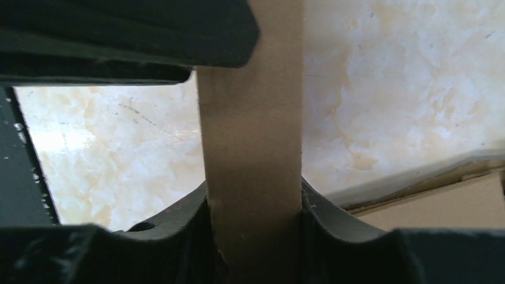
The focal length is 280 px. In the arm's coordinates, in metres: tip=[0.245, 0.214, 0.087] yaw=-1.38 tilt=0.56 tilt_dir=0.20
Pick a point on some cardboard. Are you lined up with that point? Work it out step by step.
Cardboard: at (249, 95)
Spot straight below the gripper: (257, 173)
Gap right in the image ≈ 0.000 m
Gap up in the image ≈ 0.052 m
Image right, in the arm's axes = (cos(yaw), sin(yaw)) = (cos(-1.38), sin(-1.38)) = (0.190, -0.982)
Image up, in the arm's axes = (-sin(yaw), cos(yaw)) = (0.982, 0.190)
Move = gap right × image right + gap up × image up = 0.000 × (0.190, -0.982) + 0.052 × (0.982, 0.190) = (0.051, 0.010) m
Target = tip + move = (0.245, 0.214) + (0.051, 0.010) = (0.296, 0.224) m
Length of the move = √(0.051² + 0.010²) = 0.052 m
Lined up (within 0.02 m)? 0.052 ≥ 0.02, so no
